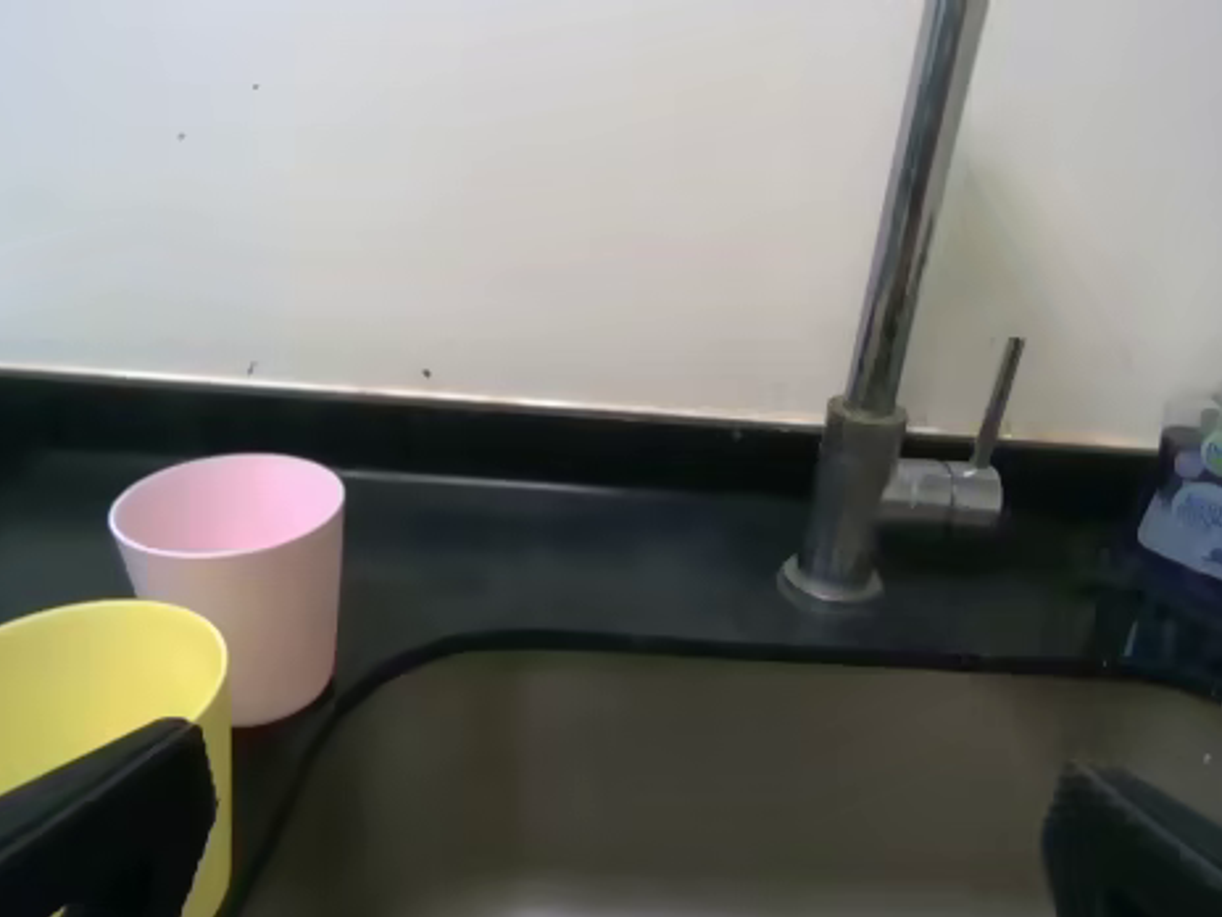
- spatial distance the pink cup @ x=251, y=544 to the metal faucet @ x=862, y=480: 26.3 centimeters
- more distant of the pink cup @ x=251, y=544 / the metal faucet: the metal faucet
